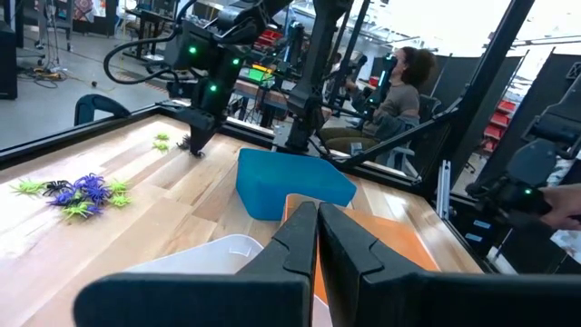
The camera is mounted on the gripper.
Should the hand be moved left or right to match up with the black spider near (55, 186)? left
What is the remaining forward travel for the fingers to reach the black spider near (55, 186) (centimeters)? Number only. 24.2
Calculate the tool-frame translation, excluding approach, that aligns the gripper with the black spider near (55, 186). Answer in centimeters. 31.3 left, 9.6 down
